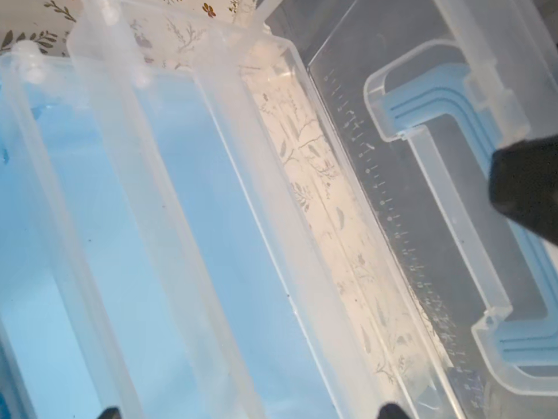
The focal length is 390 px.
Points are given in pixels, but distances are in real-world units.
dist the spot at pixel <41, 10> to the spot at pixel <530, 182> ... 0.296 metres
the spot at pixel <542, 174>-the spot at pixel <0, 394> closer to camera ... the spot at pixel <542, 174>
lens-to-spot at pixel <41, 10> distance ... 0.251 metres
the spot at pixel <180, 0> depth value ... 0.365 metres
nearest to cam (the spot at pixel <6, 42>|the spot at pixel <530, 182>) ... the spot at pixel <530, 182>
